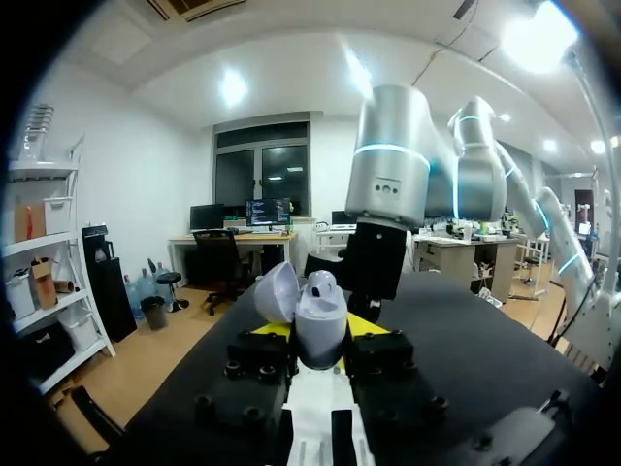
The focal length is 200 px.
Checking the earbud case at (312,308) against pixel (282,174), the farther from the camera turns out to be pixel (282,174).
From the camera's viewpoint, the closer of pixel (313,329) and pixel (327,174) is pixel (313,329).
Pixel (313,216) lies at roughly 2.90 m from the camera.
